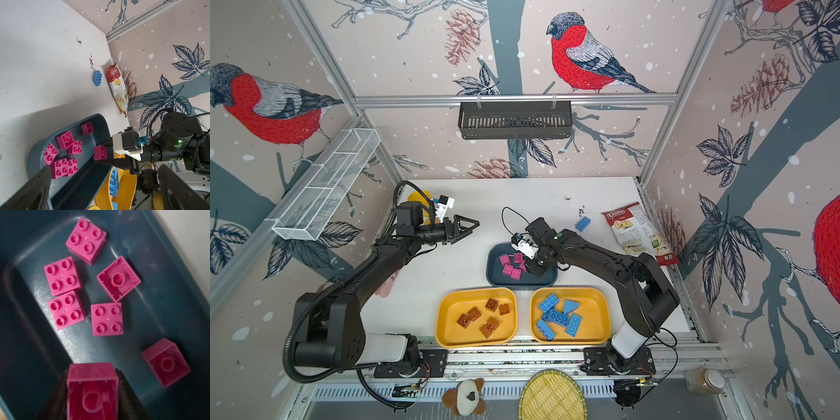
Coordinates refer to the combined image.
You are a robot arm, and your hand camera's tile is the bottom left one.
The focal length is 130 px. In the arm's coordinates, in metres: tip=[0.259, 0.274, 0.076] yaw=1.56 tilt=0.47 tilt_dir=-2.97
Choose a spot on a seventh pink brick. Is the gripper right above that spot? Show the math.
Seventh pink brick: pixel (92, 389)
Spot straight below the gripper: (91, 376)
Gap right in the picture ~ 0.002 m
Gap up in the picture ~ 0.001 m
Picture right, in the arm's axes = (cos(yaw), sin(yaw)) = (cos(1.56), sin(1.56)) = (0.011, 1.000)
Picture up, in the arm's axes = (-sin(yaw), cos(yaw)) = (-1.000, 0.011)
Move = gap right * picture right + gap up * picture up = 0.002 * (0.011, 1.000) + 0.001 * (-1.000, 0.011) = (-0.001, 0.002) m
New position = tip + move = (0.259, 0.274) + (-0.001, 0.002) = (0.258, 0.276) m
Distance to move = sqrt((-0.001)**2 + 0.002**2) = 0.002 m
Lined up (within 0.02 m)? 0.002 < 0.02, so yes
